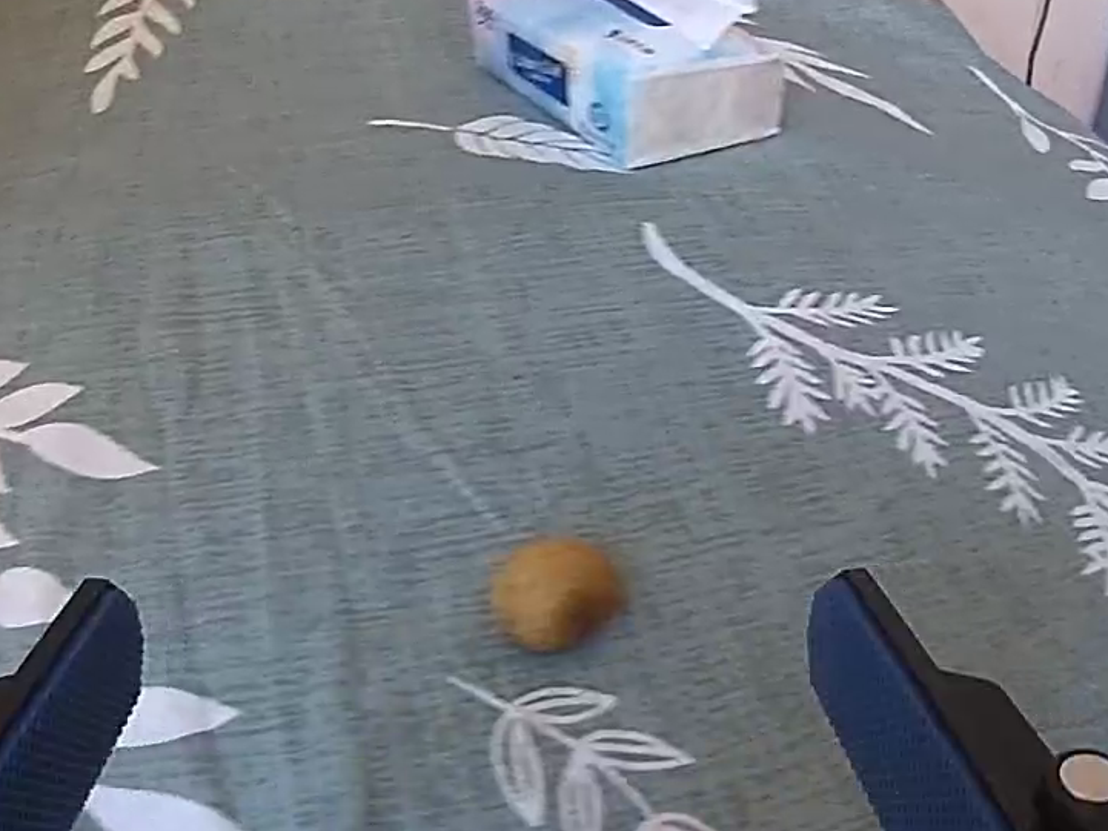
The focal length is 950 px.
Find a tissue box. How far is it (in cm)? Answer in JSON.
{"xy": [573, 45], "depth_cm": 37.7}
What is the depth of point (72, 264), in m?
0.31
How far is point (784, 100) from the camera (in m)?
0.44
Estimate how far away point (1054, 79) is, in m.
1.36
